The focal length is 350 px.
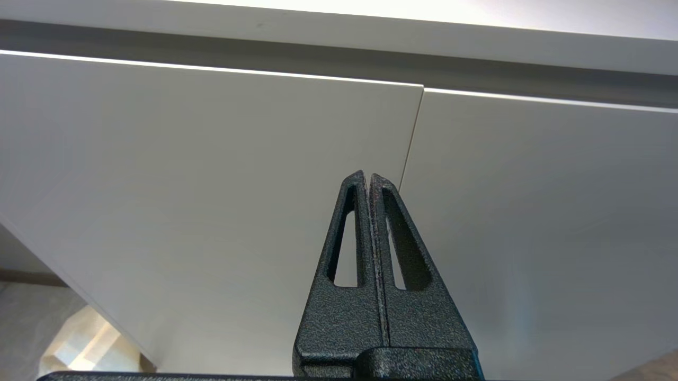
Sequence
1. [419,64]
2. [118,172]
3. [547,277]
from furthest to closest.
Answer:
[547,277] > [118,172] > [419,64]

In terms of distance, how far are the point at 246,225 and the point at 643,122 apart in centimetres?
31.3

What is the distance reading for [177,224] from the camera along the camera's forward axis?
1.071ft

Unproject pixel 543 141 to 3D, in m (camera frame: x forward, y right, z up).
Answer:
(0.242, 0.144, 0.039)

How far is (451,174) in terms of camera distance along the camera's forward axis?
26.8 cm

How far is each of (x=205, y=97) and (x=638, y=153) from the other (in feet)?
1.013

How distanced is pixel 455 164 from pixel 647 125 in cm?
12.7

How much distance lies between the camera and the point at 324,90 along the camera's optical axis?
221mm

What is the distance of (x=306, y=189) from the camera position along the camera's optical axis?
278 millimetres

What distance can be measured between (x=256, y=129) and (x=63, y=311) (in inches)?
48.10

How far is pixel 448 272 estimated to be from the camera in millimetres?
367

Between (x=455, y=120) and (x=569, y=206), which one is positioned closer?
(x=455, y=120)

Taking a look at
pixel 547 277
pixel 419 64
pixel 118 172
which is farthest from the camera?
pixel 547 277

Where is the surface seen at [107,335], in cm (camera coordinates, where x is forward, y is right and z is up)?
(76.8, -52.3, -31.5)

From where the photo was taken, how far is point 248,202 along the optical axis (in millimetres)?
292

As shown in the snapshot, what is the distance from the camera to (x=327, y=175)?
0.269m

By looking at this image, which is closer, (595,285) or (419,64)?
(419,64)

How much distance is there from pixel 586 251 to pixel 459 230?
5.40 inches

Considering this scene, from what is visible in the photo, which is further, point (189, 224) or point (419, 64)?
point (189, 224)

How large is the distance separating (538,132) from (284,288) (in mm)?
308

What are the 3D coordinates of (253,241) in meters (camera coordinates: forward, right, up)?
(0.336, -0.084, -0.044)

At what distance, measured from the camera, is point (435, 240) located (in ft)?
1.079

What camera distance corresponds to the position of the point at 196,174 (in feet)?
0.896
